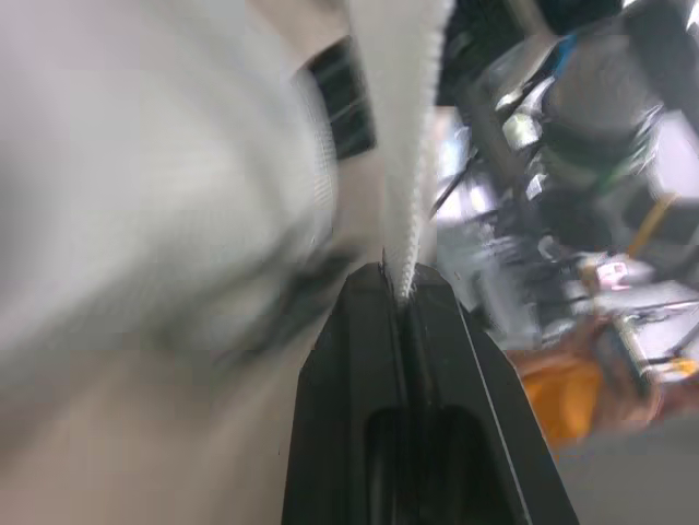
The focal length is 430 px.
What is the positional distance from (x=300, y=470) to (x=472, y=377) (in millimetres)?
26

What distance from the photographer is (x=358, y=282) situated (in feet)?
0.252

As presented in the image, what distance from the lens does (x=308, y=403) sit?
2.39 inches

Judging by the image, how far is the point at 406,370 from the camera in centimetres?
6.5

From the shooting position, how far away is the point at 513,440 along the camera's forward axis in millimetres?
55

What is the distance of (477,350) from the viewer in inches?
2.58

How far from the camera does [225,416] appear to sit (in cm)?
12.2

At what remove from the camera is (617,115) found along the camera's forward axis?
21.3 cm

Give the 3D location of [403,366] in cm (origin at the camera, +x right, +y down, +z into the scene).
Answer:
(0.8, 1.6, 6.6)

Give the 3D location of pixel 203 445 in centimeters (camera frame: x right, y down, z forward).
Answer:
(-4.0, 5.0, 11.6)

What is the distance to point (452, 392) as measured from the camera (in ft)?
0.187

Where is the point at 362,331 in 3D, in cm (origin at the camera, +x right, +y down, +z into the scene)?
(0.2, 1.1, 6.6)

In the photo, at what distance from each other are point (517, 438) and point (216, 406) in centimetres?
9.0

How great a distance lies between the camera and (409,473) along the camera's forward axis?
6.2 centimetres
